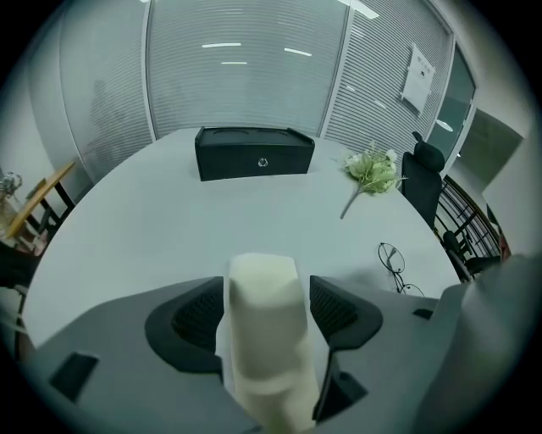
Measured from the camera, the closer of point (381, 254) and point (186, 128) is point (381, 254).
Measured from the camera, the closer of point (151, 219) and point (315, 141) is point (151, 219).
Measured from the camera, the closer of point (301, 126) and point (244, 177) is point (244, 177).
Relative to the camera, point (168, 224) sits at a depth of six inches.
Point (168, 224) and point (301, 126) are thirty-four inches apart.
